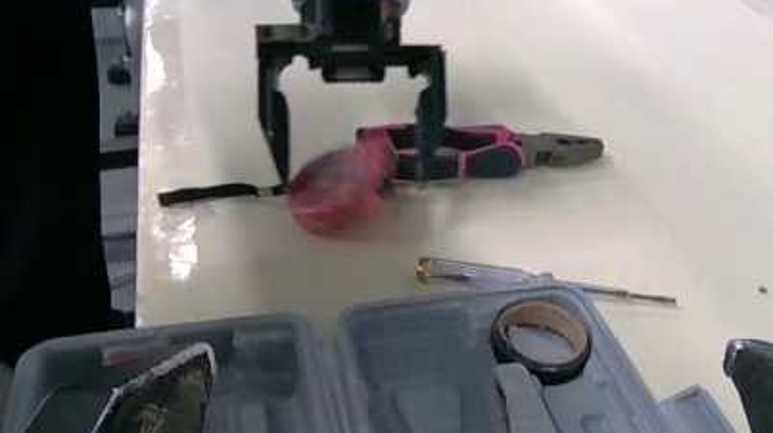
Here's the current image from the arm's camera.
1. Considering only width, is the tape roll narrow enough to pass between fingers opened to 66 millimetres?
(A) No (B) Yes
B
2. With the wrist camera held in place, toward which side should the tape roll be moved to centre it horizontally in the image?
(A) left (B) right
A
